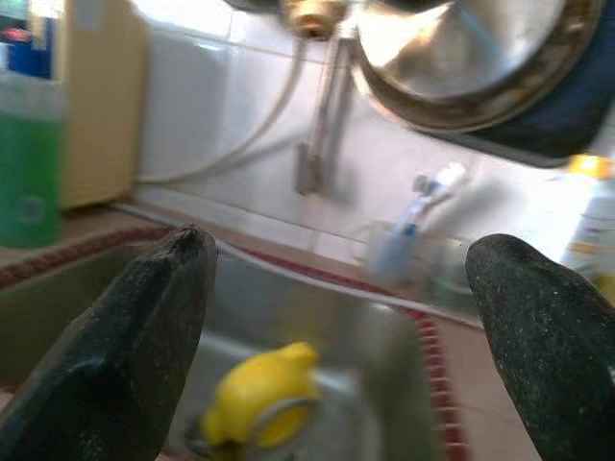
Please compare the point at (582, 215) and the point at (343, 144) and say which is nearer to the camera. Answer in JSON.
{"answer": "point at (582, 215)"}
Along the viewing direction, how far away is the point at (450, 168), in inches? Answer in JSON.
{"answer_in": 18.6}
Work out how far the point at (610, 175) is from the camera's viewpoint. In inches, please. Answer in JSON.
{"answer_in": 17.4}
